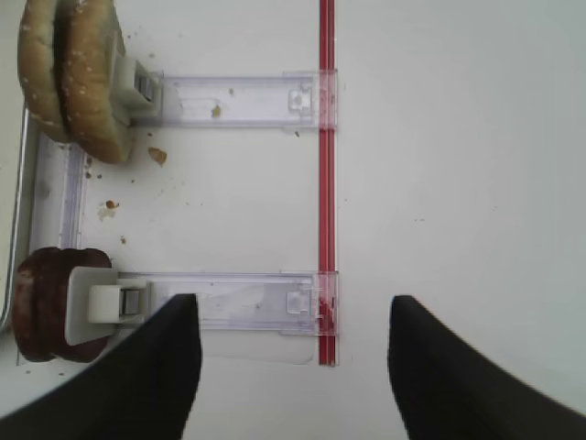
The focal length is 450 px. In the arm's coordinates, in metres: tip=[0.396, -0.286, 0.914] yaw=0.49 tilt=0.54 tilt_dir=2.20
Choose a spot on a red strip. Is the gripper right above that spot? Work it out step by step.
Red strip: at (326, 206)
Where the gripper would land: (313, 299)
Gap right in the picture ~ 0.007 m
Gap up in the picture ~ 0.058 m
Picture right, in the arm's axes = (cos(yaw), sin(yaw)) = (cos(0.49), sin(0.49)) = (0.882, 0.471)
Picture up, in the arm's axes = (-sin(yaw), cos(yaw)) = (-0.471, 0.882)
Move = gap right * picture right + gap up * picture up = 0.007 * (0.882, 0.471) + 0.058 * (-0.471, 0.882) = (-0.021, 0.054) m
New position = tip + move = (0.396, -0.286) + (-0.021, 0.054) = (0.375, -0.232) m
Distance to move = sqrt((-0.021)**2 + 0.054**2) = 0.058 m
Lined up (within 0.02 m)? 0.058 >= 0.02, so no
